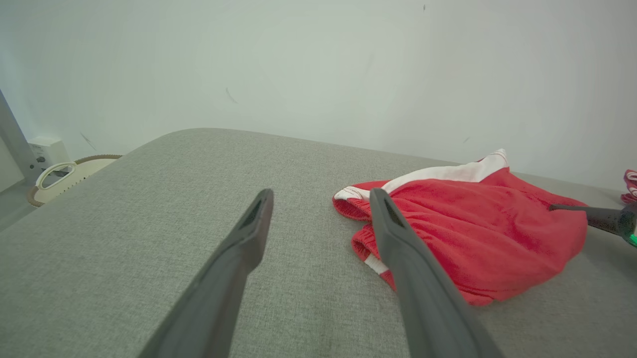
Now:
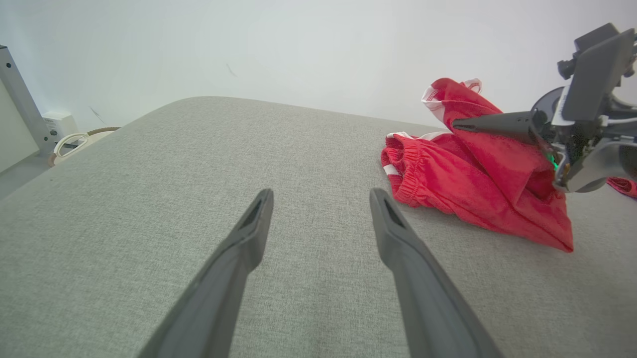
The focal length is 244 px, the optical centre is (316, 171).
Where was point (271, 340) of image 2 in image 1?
out of view
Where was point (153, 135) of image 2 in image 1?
[128, 189]
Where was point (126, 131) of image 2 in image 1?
[99, 179]
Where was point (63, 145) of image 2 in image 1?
[51, 173]
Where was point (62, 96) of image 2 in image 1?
[51, 121]
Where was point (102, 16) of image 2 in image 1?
[93, 39]
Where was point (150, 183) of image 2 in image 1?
[111, 273]
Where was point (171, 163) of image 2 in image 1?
[143, 237]
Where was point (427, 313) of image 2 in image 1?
on the gripper
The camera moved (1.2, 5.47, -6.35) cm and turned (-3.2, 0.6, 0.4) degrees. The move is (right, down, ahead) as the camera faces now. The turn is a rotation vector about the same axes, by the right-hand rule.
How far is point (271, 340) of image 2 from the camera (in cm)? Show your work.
In image 1: out of view, so can't triangulate
Depth by eye ≈ 14.7 cm
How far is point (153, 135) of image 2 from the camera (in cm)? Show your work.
In image 1: (128, 189)
Lens distortion: small
Corrected for the turn = (128, 189) rotated by (3.2, -0.6, -0.4) degrees = (124, 177)
Disparity in y = 177 - 135 = 42 px
Pixels from centre = 177 - 171 = 6 px
Depth = (focal length × move down - pixels from centre × move ahead) / disparity = (244 × 5.47 - 6 × (-6.35)) / 42 = (1334.68 - (-38.1)) / 42 = 1372.78 / 42 = 32.7 cm
